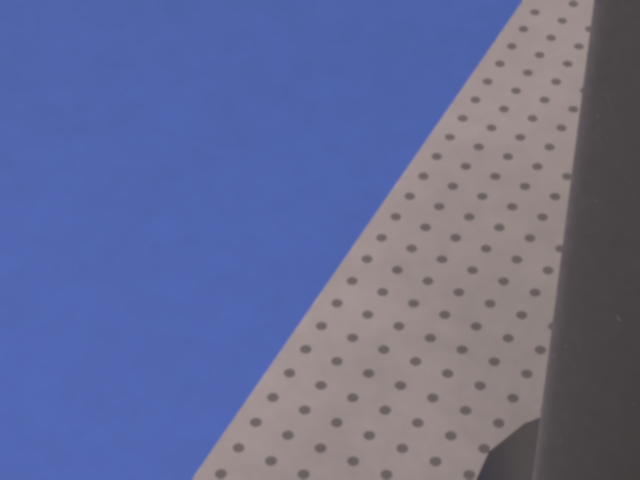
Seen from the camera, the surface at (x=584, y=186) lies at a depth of 61.8cm.
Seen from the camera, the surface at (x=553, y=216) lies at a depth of 112.8cm.
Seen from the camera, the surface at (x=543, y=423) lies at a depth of 72.0cm.
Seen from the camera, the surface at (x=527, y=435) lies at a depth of 79.4cm.
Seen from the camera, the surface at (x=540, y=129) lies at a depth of 117.9cm.
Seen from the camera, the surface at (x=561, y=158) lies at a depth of 116.2cm.
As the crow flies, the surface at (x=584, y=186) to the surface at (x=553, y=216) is 51.2cm.
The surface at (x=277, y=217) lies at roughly 242.9cm from the camera.
